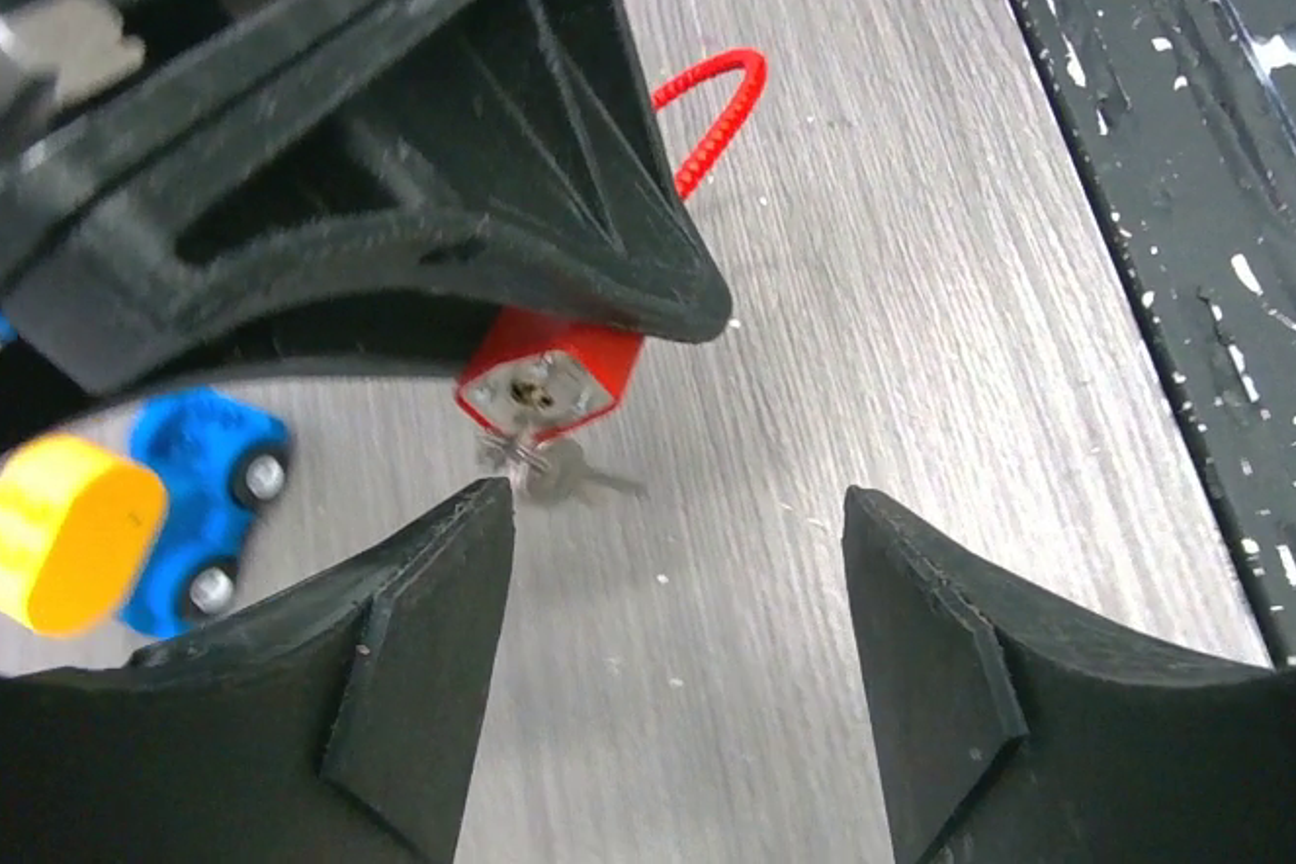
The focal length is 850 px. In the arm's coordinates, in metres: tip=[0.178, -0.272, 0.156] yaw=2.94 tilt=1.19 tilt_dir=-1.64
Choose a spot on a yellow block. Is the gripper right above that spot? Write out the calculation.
Yellow block: pixel (59, 536)
Where the gripper would land: (817, 572)
Gap right in the image ≈ -0.240 m
Gap up in the image ≈ 0.012 m
Image right, in the arm's axes = (cos(yaw), sin(yaw)) = (cos(2.94), sin(2.94)) = (-0.980, 0.200)
Image up, in the arm's axes = (-sin(yaw), cos(yaw)) = (-0.200, -0.980)
Move = gap right × image right + gap up × image up = -0.240 × (-0.980, 0.200) + 0.012 × (-0.200, -0.980) = (0.233, -0.060) m
Goal = tip + move = (0.178, -0.272) + (0.233, -0.060) = (0.411, -0.332) m
Length of the move = √(0.233² + (-0.060)²) = 0.241 m
Lined up (within 0.02 m)? 0.241 ≥ 0.02, so no
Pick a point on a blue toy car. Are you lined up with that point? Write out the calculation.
Blue toy car: pixel (210, 442)
Where the gripper would land: (817, 572)
Gap right in the image ≈ -0.237 m
Gap up in the image ≈ 0.056 m
Image right, in the arm's axes = (cos(yaw), sin(yaw)) = (cos(2.94), sin(2.94)) = (-0.980, 0.200)
Image up, in the arm's axes = (-sin(yaw), cos(yaw)) = (-0.200, -0.980)
Move = gap right × image right + gap up × image up = -0.237 × (-0.980, 0.200) + 0.056 × (-0.200, -0.980) = (0.221, -0.102) m
Goal = tip + move = (0.178, -0.272) + (0.221, -0.102) = (0.399, -0.374) m
Length of the move = √(0.221² + (-0.102)²) = 0.243 m
Lined up (within 0.02 m)? 0.243 ≥ 0.02, so no
